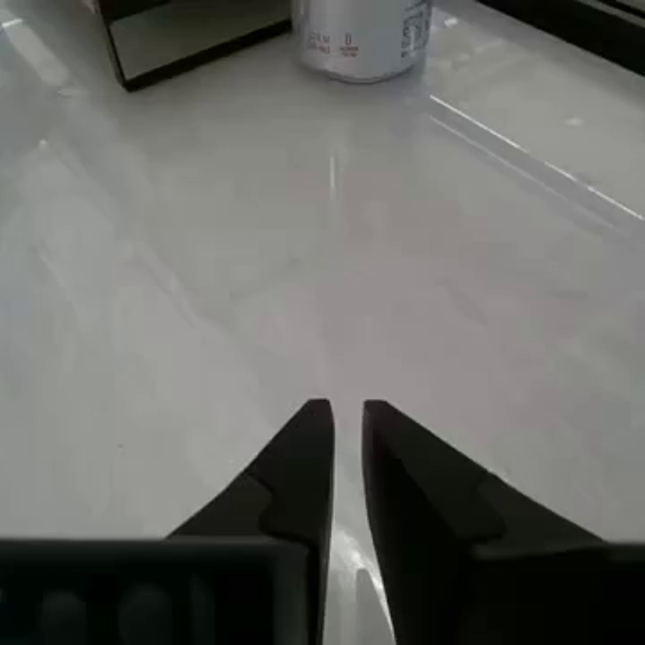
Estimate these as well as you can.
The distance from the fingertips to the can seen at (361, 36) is 215 mm.
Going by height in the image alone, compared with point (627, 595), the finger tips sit higher.
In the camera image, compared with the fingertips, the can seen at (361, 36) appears higher.
